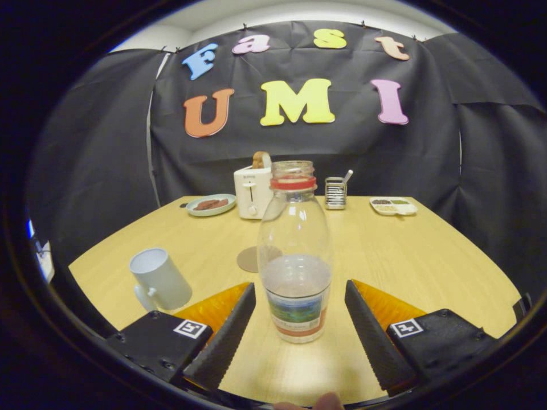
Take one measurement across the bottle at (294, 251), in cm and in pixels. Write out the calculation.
Physical size ≈ 6.0 cm
Edges: (257, 251), (331, 251)
Size in the image = 331 - 257 = 74 px
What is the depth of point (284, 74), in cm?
69.2
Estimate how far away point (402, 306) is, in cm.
9.2
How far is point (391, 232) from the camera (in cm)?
42.5
